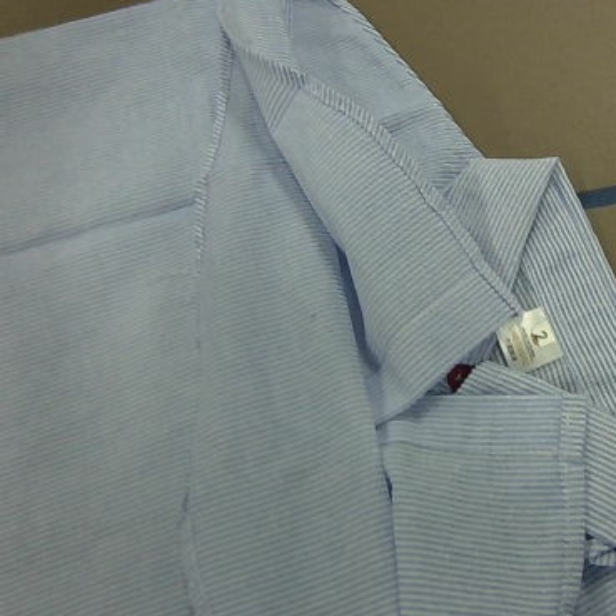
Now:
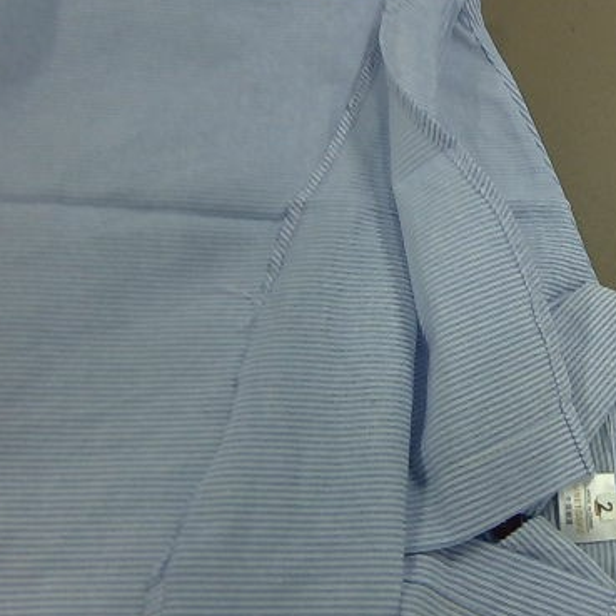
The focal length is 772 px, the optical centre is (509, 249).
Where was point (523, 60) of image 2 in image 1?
out of view
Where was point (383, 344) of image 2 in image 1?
[308, 269]
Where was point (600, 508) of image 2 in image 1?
[536, 338]
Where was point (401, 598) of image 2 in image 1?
[381, 457]
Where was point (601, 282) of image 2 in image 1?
[485, 156]
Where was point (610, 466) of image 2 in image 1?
[535, 302]
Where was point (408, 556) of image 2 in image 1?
[380, 426]
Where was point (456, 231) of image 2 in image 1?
[332, 150]
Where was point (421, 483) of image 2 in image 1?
[377, 367]
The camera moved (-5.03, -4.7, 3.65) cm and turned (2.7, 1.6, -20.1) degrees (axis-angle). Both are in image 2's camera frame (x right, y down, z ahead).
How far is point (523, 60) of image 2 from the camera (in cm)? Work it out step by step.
Match in image 1: out of view, so can't triangulate
Depth by eye ~ 41.0 cm
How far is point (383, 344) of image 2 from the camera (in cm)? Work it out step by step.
Match in image 1: (308, 269)
Lens distortion: small
Corrected for the turn = (308, 269) rotated by (-2.7, -1.6, 20.1) degrees = (284, 230)
Shift in y = 230 - 344 = -114 px
Pixels from centre = 230 - 249 = -19 px
Depth = (focal length * move down - pixels from centre * move ahead) / shift = (772 * (-4.7) - (-19) * 3.65) / (-114) = (-3628.4 - (-69.35)) / (-114) = -3559.05 / (-114) = 31.2 cm
